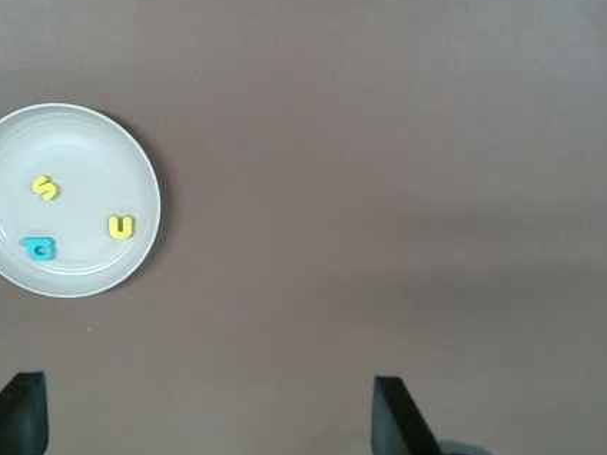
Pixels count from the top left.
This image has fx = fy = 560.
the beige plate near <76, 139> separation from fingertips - 17.3 inches
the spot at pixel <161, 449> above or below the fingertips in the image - below
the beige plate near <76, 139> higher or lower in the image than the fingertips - higher
